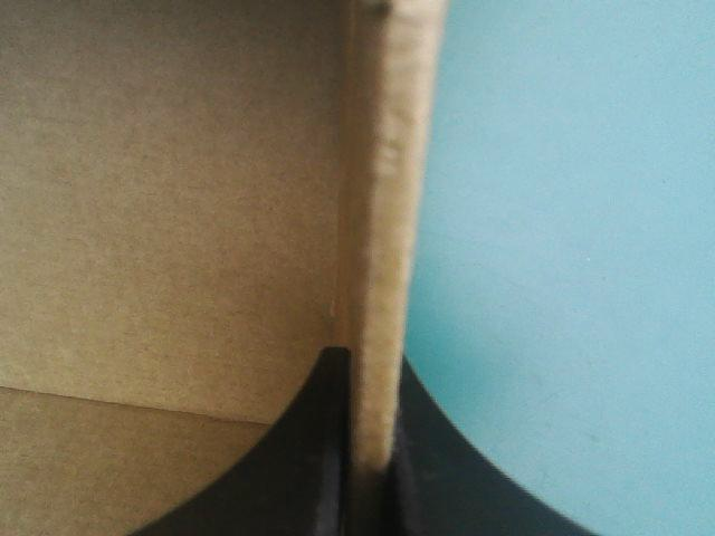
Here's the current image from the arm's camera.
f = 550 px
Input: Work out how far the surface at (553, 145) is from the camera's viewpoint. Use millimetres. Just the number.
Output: 225
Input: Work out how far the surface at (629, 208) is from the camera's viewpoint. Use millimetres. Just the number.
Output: 222
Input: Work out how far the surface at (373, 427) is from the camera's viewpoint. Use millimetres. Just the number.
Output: 89
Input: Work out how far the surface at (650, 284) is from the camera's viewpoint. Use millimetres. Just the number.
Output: 219
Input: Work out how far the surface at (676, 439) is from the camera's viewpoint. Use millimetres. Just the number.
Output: 215
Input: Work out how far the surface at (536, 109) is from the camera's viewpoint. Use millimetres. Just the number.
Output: 227
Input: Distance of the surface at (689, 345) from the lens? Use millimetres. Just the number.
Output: 217
